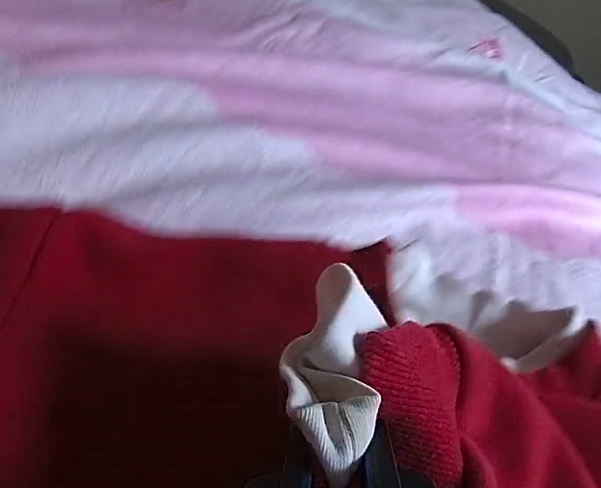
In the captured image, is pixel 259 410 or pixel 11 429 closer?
pixel 11 429

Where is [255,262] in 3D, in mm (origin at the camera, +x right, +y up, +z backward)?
(-18, -8, -198)

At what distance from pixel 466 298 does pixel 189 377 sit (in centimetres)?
14.1

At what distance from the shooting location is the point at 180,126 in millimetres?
258

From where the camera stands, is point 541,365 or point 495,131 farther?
point 495,131

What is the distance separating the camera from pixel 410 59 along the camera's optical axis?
1.448ft

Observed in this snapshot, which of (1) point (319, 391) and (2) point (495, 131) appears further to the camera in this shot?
(2) point (495, 131)

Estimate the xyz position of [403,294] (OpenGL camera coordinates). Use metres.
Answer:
(0.048, -0.023, -0.221)

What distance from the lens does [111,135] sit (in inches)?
9.58

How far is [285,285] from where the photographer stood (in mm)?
193

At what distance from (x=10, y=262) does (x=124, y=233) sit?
51 millimetres

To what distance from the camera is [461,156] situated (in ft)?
1.172

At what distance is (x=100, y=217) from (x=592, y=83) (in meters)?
2.343

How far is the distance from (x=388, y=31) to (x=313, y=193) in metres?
0.316

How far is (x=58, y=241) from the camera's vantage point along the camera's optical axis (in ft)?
0.595

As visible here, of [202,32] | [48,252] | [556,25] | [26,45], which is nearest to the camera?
[48,252]

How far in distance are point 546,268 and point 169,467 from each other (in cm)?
25.3

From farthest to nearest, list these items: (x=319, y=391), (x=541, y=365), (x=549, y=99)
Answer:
(x=549, y=99)
(x=541, y=365)
(x=319, y=391)

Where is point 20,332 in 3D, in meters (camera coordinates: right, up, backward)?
(-0.097, -0.027, -0.146)

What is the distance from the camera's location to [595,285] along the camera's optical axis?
284 mm

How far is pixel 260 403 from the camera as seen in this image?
0.155m

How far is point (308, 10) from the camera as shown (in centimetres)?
45.2

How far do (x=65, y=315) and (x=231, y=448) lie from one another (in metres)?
0.076
